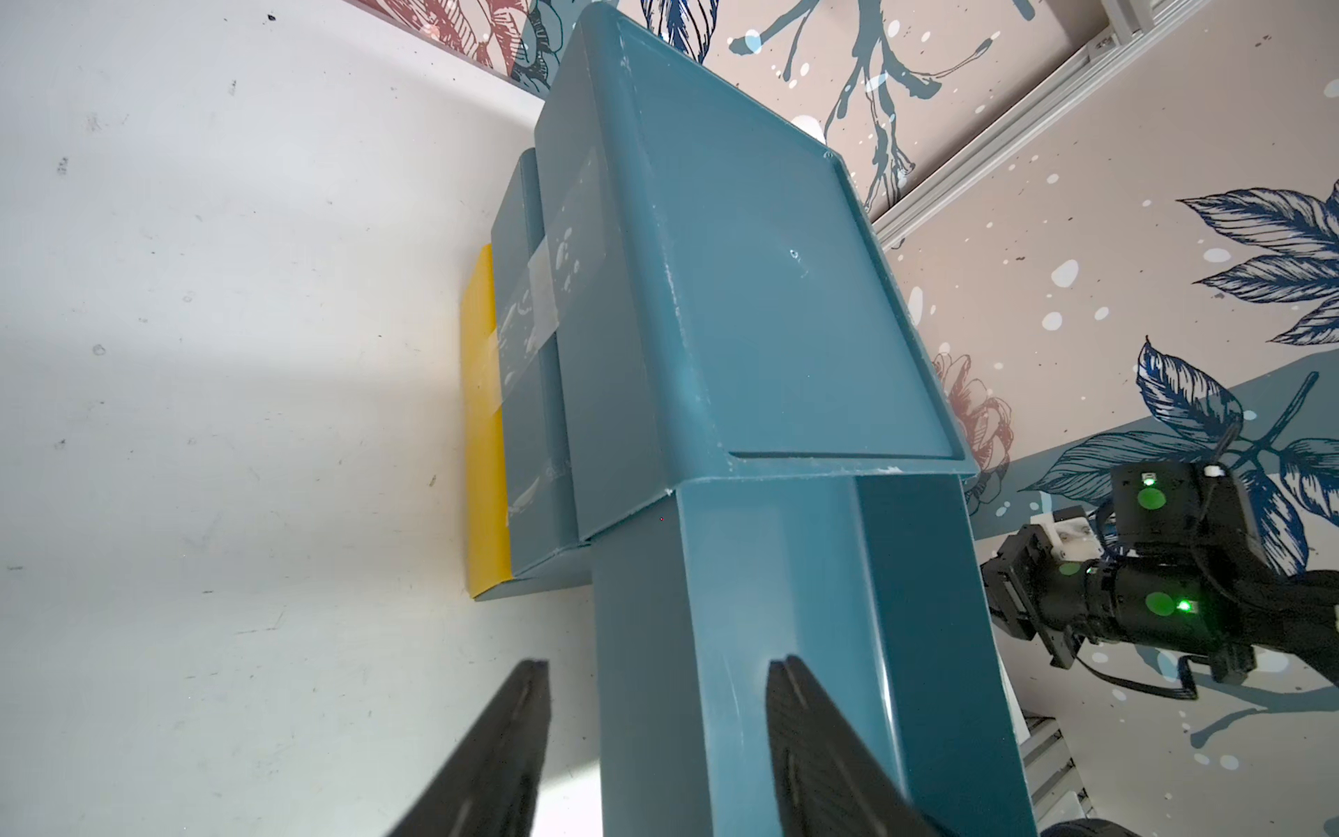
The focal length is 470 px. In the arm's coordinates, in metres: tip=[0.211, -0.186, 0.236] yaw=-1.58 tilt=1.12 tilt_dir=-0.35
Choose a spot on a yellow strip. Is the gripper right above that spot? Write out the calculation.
Yellow strip: at (476, 364)
Going straight down, the gripper lands at: (426, 698)
Error right in the image ≈ -0.021 m, ignoring height (the point only appears right of the landing spot because of the viewpoint)
Error up in the image ≈ 0.176 m
Image right, in the arm's axes = (cos(yaw), sin(yaw)) = (cos(-1.58), sin(-1.58)) = (-0.009, -1.000)
Image up, in the arm's axes = (-sin(yaw), cos(yaw)) = (1.000, -0.009)
Move = error right * image right + error up * image up = -0.021 * (-0.009, -1.000) + 0.176 * (1.000, -0.009) = (0.176, 0.019) m
Goal = tip + move = (0.211, -0.186) + (0.176, 0.019) = (0.387, -0.167) m
Length of the move = sqrt(0.176^2 + 0.019^2) = 0.177 m
Lined up (within 0.02 m)? 0.177 >= 0.02, so no
